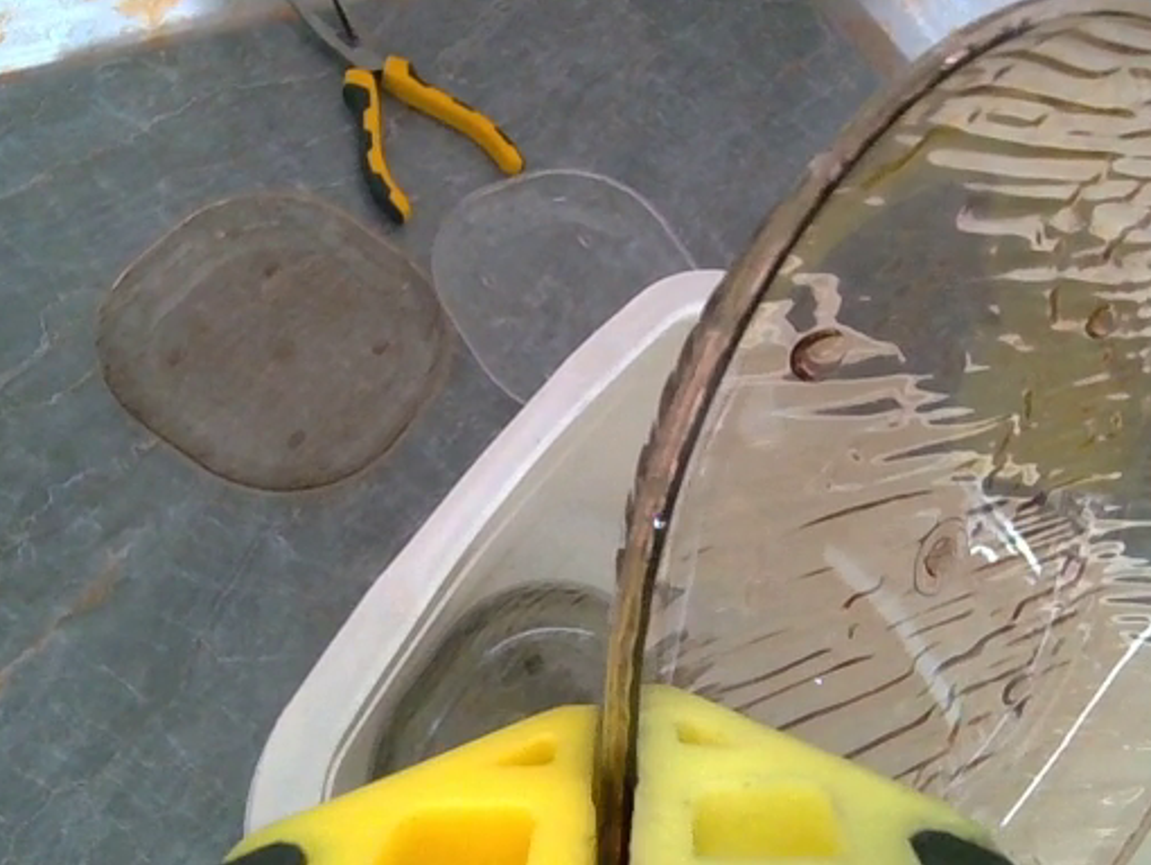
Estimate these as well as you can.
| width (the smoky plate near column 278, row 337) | 15 cm |
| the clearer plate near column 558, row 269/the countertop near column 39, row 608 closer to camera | The countertop |
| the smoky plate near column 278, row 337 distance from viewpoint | 42 cm |
